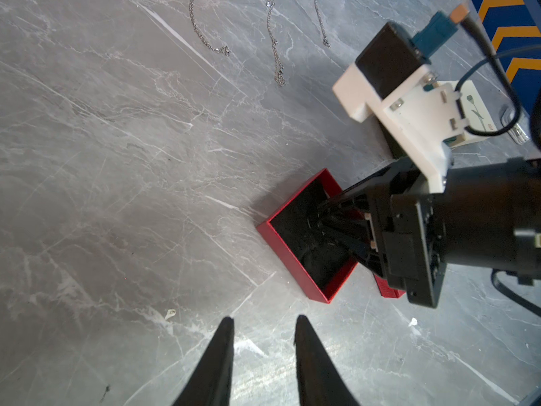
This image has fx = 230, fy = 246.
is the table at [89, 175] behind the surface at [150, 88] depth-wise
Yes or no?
No
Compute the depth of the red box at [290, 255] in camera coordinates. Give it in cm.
Roughly 19.7 cm from the viewpoint.
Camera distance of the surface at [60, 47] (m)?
0.187 m, roughly.
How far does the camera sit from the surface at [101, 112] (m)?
0.187 m from the camera.
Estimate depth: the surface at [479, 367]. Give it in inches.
10.7 in or so.
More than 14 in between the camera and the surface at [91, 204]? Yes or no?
No
